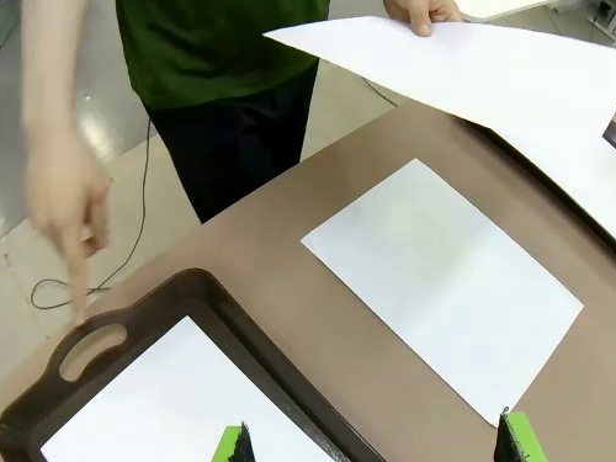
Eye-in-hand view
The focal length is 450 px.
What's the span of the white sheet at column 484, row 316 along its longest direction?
29.5 centimeters

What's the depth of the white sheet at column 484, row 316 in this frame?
49.0 centimeters

